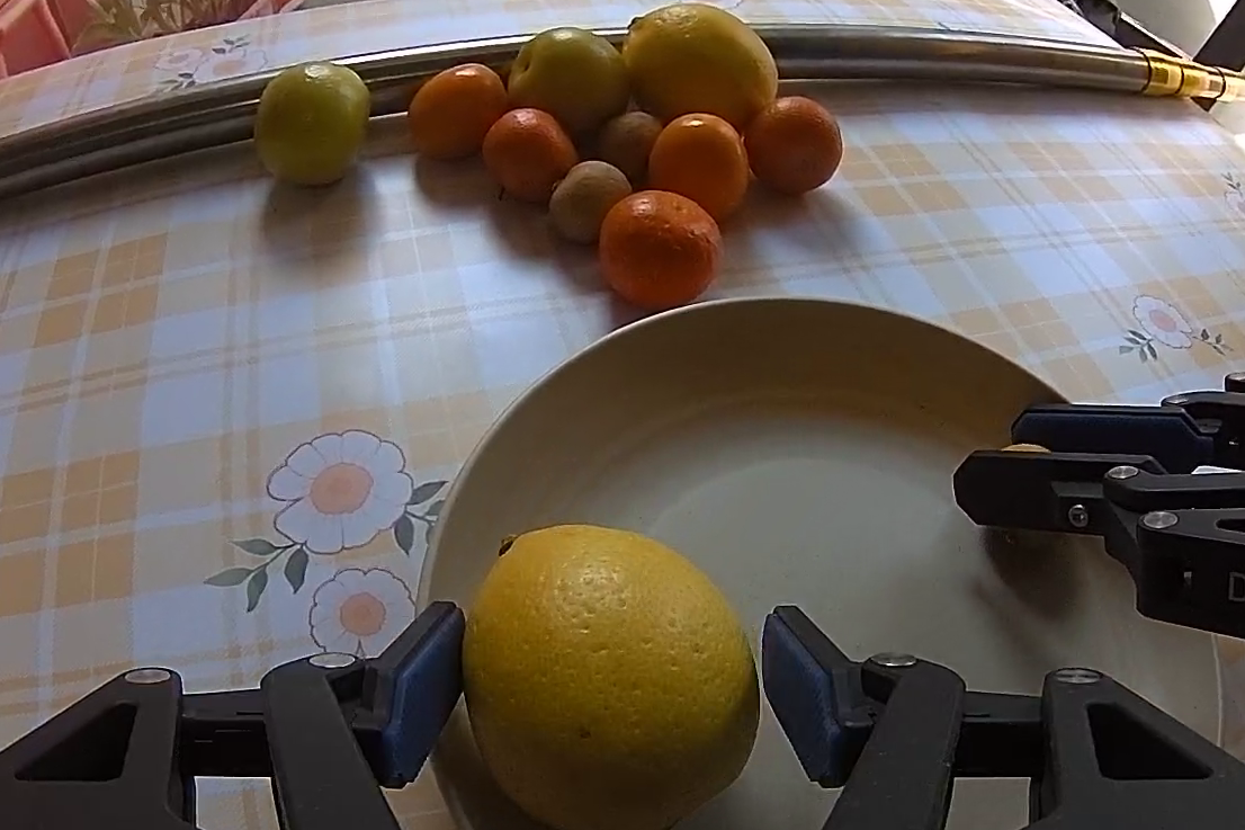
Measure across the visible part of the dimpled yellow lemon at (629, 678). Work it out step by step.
Real size ≈ 4.7 cm
Edges: (466, 697), (754, 665)
Size in the image = √((754 - 466)² + (697 - 665)²) = 290 px
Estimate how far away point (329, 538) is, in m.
0.207
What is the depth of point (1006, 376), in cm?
22.5
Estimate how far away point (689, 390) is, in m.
0.229
